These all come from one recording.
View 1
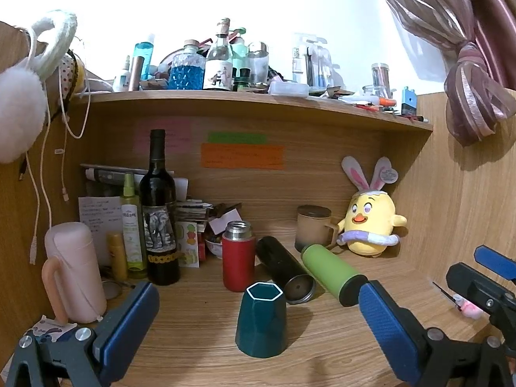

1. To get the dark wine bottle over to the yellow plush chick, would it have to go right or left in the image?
right
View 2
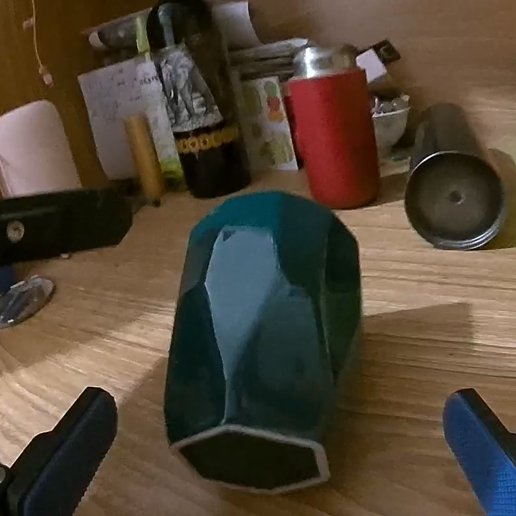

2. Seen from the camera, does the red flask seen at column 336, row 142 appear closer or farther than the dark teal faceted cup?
farther
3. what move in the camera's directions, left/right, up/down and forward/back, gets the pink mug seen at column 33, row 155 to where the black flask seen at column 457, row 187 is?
13.2 in to the right, 2.4 in down, 3.4 in back
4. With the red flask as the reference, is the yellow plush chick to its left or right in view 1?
right
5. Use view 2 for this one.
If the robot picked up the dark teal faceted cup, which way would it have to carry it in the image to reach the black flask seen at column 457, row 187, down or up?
up
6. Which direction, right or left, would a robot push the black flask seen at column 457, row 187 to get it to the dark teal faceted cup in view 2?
left
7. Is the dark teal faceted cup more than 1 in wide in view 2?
yes
